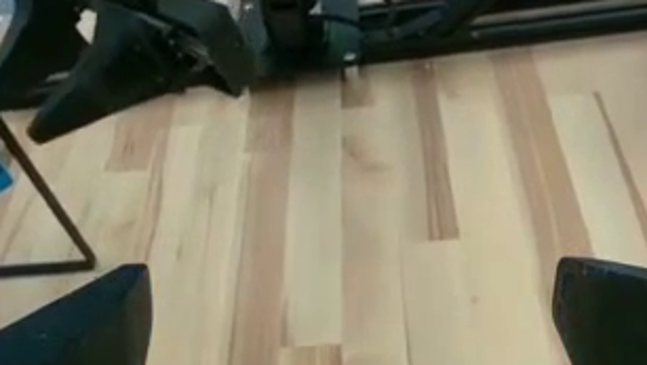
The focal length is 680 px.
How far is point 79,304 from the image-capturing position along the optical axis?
0.286ft

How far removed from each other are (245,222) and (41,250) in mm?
186

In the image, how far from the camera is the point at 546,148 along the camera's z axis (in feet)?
1.848

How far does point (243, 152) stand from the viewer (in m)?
0.622

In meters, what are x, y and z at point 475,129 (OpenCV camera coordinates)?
(0.129, -0.045, 0.593)

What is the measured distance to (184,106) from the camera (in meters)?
0.685

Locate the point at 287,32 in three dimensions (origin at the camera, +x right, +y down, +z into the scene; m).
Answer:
(-0.035, -0.144, 0.657)

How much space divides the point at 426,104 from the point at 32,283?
377 millimetres

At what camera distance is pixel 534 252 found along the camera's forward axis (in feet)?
1.639

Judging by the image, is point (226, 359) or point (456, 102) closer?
point (226, 359)

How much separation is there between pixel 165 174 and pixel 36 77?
0.813ft

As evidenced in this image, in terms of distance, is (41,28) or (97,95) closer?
(97,95)

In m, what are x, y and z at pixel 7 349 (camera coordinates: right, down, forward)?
(-0.035, 0.019, 0.074)

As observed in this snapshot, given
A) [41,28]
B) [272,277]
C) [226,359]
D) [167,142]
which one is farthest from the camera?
[167,142]

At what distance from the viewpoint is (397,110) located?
2.056 ft

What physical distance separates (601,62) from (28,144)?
1.847 feet

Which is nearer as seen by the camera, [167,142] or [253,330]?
[253,330]

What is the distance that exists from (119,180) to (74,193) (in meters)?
0.043

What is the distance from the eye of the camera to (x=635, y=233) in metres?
0.496

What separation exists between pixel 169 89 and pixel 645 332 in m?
0.315

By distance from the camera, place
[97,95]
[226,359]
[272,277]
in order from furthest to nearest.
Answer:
[272,277]
[226,359]
[97,95]

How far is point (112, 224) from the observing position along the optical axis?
0.588 meters

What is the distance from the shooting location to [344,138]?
2.010 ft
